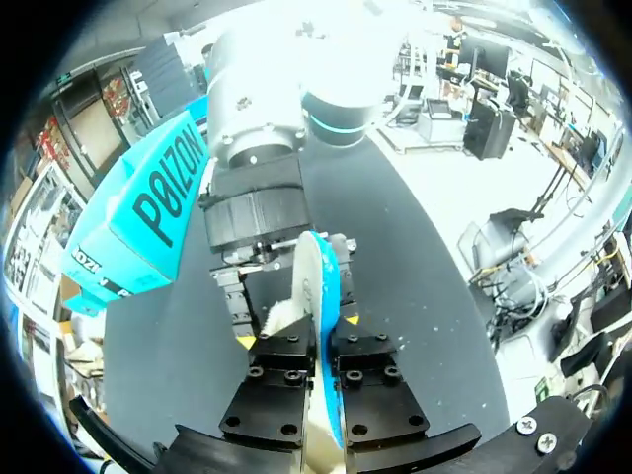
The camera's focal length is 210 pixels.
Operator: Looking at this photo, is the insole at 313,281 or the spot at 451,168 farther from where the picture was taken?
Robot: The spot at 451,168.
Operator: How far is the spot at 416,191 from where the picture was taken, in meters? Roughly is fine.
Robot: 1.29 meters.
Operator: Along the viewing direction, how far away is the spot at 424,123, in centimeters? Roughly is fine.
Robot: 139 centimeters.
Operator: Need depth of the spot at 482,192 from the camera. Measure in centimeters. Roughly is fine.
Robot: 125 centimeters.
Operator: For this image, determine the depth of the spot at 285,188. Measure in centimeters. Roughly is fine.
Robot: 14 centimeters.
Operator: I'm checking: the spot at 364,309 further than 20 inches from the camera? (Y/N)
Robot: N.
